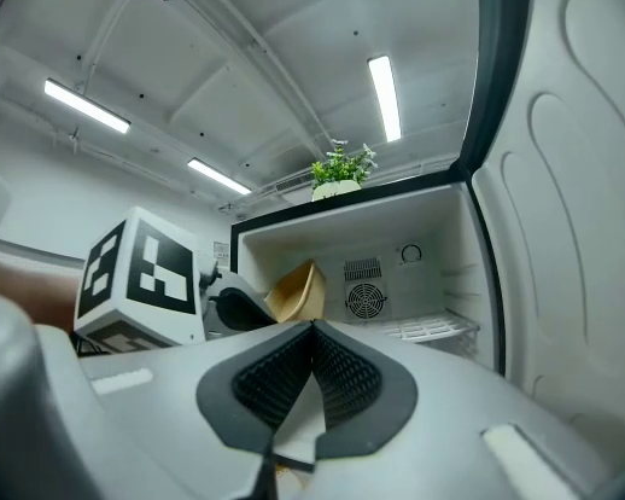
Which is at a greater distance from the camera, the spot at pixel (260, 284) or the spot at pixel (278, 118)? Answer: spot at pixel (278, 118)
How far is the spot at pixel (170, 139) located from the spot at pixel (424, 79)? [metres] Answer: 3.83
What's the distance from my viewpoint to the spot at pixel (424, 79)? [metres] Answer: 1.68
Range to the spot at pixel (428, 246)? [metres] Answer: 0.37
